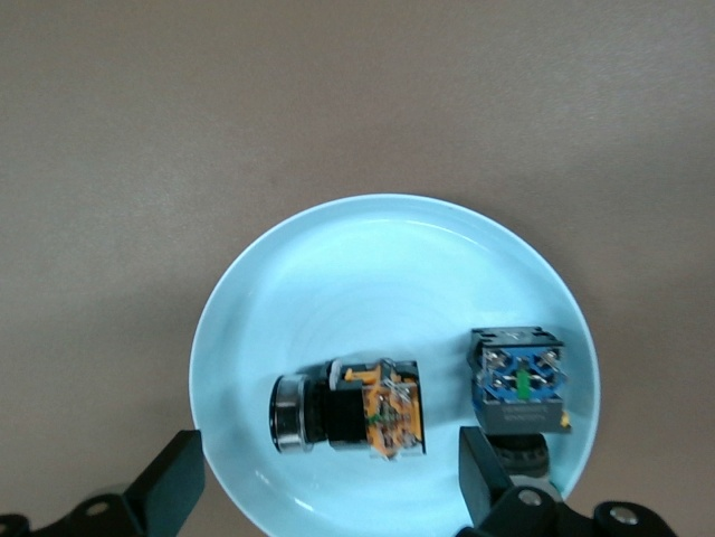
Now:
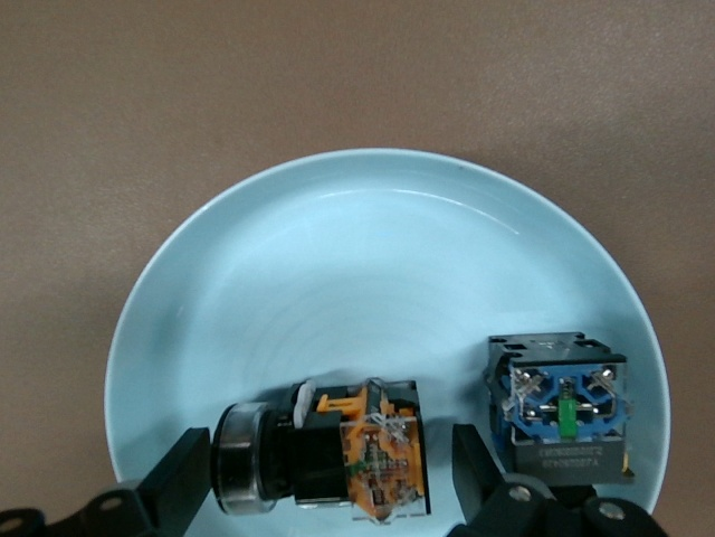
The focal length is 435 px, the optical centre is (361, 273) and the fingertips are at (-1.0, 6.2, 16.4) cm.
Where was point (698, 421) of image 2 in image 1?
[625, 392]
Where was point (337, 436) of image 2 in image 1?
[360, 396]
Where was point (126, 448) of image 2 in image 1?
[203, 407]
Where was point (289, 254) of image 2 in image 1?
[324, 266]
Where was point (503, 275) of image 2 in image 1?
[482, 284]
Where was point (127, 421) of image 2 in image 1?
[204, 387]
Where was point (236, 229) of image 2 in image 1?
[286, 248]
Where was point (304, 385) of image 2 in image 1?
[335, 362]
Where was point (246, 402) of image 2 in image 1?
[290, 374]
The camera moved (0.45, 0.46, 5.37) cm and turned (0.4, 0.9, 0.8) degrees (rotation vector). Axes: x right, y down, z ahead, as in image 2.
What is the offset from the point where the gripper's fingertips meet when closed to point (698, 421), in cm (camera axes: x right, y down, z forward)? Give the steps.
In image 1: (625, 392)
Lens distortion: small
Without the rotation = (625, 392) rotated by (-0.4, -0.9, -0.8) degrees = (618, 391)
Parallax in x = 618 - 698 = -80 px
Pixels from centre = 618 - 361 = 257 px
Depth = (focal length * move right - pixels from centre * move ahead) / parallax = (435 * 0.45 - 257 * 5.37) / (-80) = (195.75 - 1380.09) / (-80) = -1184.34 / (-80) = 14.8 cm
Right of the camera = (x - centre x) * depth / focal length = (698 - 361) * 14.8 / 435 = 11.5 cm
Down from the camera = (y - centre y) * depth / focal length = (421 - 273) * 14.8 / 435 = 5.0 cm
Offset = (right, down, depth) - fingertips = (11.5, 5.0, 14.8) - (-1.0, 6.2, 16.4) = (12.5, -1.2, -1.6) cm
Between the fingers? no
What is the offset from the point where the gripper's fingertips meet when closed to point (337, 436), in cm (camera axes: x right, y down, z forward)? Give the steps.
In image 1: (360, 396)
Lens distortion: small
Without the rotation = (360, 396) rotated by (-0.4, -0.9, -0.8) degrees = (355, 399)
Parallax in y = 399 - 436 = -37 px
Pixels from centre = 399 - 273 = 126 px
Depth = (focal length * move down - pixels from centre * move ahead) / parallax = (435 * 0.46 - 126 * 5.37) / (-37) = (200.1 - 676.62) / (-37) = -476.52 / (-37) = 12.9 cm
Right of the camera = (x - centre x) * depth / focal length = (337 - 361) * 12.9 / 435 = -0.7 cm
Down from the camera = (y - centre y) * depth / focal length = (436 - 273) * 12.9 / 435 = 4.8 cm
Offset = (right, down, depth) - fingertips = (-0.7, 4.8, 12.9) - (-1.0, 6.2, 16.4) = (0.3, -1.4, -3.5) cm
Between the fingers? maybe
